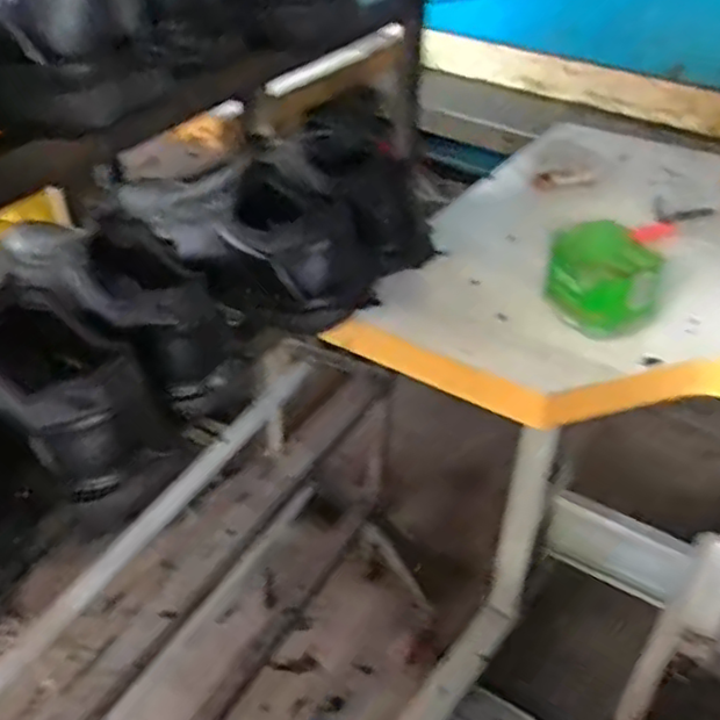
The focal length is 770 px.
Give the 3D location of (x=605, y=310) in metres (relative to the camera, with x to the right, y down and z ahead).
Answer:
(0.207, -0.042, 0.648)

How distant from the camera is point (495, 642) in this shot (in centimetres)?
128.3

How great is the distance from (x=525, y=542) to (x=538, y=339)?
2.240 ft

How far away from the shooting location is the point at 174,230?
70.7 centimetres

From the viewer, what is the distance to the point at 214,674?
123.0cm

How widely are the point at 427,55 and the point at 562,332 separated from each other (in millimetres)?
878

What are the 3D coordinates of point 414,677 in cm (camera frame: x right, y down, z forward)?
(8.7, 51.0, 123.7)

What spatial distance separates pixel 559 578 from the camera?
1.255 m

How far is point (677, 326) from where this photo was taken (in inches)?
25.68

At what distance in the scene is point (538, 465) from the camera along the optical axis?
3.901 ft

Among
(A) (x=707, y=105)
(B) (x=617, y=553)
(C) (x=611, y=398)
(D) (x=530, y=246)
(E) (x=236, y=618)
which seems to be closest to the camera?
(C) (x=611, y=398)

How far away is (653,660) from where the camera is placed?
1104 mm

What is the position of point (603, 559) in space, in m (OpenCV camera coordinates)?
(0.384, 0.315, 1.217)

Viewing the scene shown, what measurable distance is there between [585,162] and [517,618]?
761 mm

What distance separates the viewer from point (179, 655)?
123.1 centimetres

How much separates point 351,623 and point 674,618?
507 millimetres

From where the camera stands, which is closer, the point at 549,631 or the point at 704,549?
the point at 704,549

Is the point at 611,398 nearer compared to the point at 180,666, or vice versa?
the point at 611,398

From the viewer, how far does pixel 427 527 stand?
127.2 centimetres

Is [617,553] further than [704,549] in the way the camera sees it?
Yes

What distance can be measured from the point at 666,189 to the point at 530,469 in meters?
0.488

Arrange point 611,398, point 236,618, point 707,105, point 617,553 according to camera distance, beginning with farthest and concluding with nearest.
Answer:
point 236,618, point 617,553, point 707,105, point 611,398

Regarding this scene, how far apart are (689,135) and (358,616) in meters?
0.914
